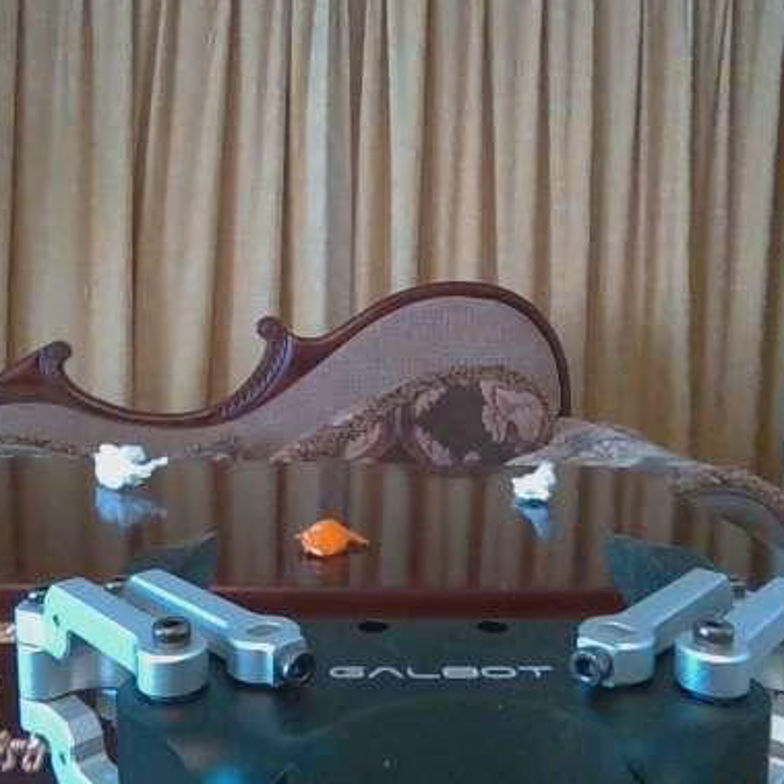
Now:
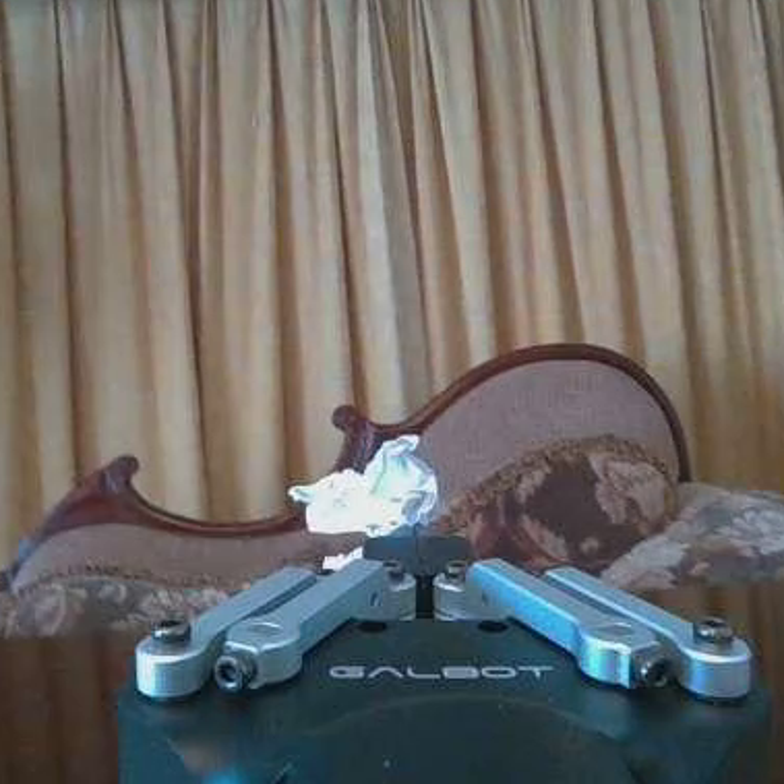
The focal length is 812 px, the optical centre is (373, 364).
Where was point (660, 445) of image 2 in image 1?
[545, 380]
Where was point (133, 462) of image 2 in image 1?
[66, 349]
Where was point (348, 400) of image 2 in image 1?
[273, 312]
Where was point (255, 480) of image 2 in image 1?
[179, 376]
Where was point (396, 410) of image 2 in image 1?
[316, 326]
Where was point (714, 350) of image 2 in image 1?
[611, 307]
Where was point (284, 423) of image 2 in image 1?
[212, 330]
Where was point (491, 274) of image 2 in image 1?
[419, 212]
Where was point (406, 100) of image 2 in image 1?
[359, 37]
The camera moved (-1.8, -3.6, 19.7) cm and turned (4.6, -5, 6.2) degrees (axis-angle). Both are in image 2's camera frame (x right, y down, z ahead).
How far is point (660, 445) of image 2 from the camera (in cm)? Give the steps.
In image 1: (545, 380)
Lens distortion: small
Without the rotation = (545, 380) rotated by (-4.6, 5, -6.2) degrees = (626, 423)
Parallax in x = 626 - 660 = -34 px
Pixels from centre = 626 - 373 = 253 px
Depth = (focal length * move right - pixels from centre * move ahead) / parallax = (812 * (-1.8) - 253 * 19.7) / (-34) = (-1461.6 - 4984.1) / (-34) = -6445.7 / (-34) = 189.6 cm
